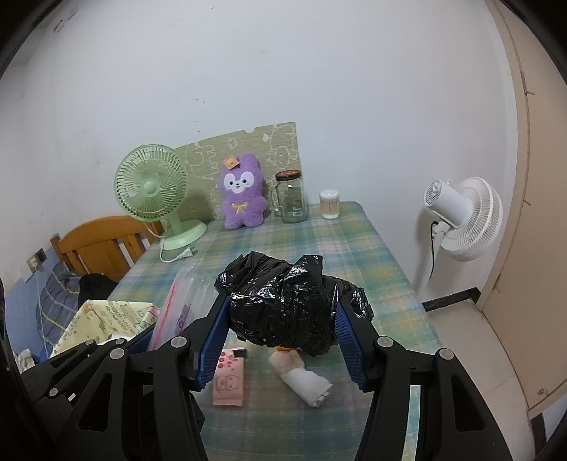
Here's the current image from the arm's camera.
What's the depth to the pink tissue pack located at column 229, row 385? In mm, please. Tell me briefly. Somewhere near 236 millimetres.
What's the depth to the crumpled black plastic bag located at column 284, row 301? In mm, please. Tell me briefly. Somewhere near 106 millimetres.
What's the depth to the rolled white cloth located at column 305, row 379? In mm, please. Tell me briefly. Somewhere near 225 millimetres.
What's the depth to the point at column 366, row 379? In mm, please. Tell me briefly. Somewhere near 61 millimetres.
What's the depth to the desk located at column 354, row 255? In mm, please. Tell me briefly. Somewhere near 448 millimetres.
What's the depth to the point at column 343, row 75? In mm, please. Tell me briefly. Somewhere near 494 millimetres.
